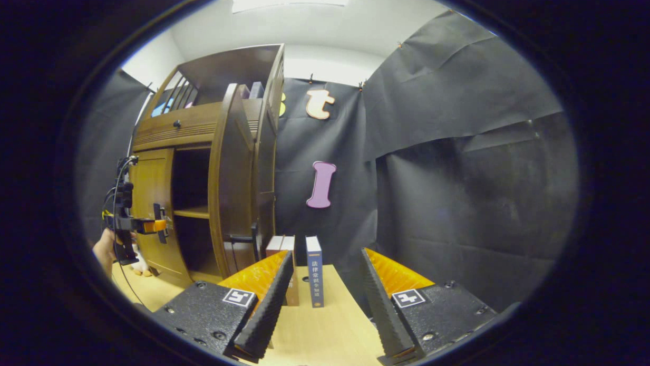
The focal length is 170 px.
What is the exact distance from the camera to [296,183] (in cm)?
99.0

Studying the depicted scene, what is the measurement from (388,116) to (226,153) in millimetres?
853

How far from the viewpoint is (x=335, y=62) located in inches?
45.26

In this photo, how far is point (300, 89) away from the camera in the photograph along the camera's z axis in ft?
3.463

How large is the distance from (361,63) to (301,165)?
1.282m

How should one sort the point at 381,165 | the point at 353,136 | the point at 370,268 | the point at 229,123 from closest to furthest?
the point at 370,268
the point at 229,123
the point at 381,165
the point at 353,136

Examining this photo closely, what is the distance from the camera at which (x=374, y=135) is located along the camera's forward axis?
0.960m

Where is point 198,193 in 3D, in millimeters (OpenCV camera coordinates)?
(-614, 53, 660)

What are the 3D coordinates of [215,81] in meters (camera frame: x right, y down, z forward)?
(-0.630, -0.666, 0.659)

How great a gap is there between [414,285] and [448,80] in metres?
0.724

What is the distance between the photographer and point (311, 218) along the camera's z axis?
1030mm

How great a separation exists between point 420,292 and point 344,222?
1050mm

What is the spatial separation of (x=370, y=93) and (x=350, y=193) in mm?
807

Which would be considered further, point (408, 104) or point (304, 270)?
point (304, 270)

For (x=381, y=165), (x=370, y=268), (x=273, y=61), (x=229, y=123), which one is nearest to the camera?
(x=370, y=268)

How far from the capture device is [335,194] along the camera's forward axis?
1066 millimetres

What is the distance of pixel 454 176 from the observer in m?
0.457

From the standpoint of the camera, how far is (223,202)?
15.7 centimetres

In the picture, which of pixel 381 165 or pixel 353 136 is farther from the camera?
pixel 353 136

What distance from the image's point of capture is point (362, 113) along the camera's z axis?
1145mm

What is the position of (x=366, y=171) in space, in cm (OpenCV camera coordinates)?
(27.7, -8.6, 110.7)

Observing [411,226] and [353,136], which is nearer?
[411,226]

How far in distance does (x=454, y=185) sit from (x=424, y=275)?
416 mm
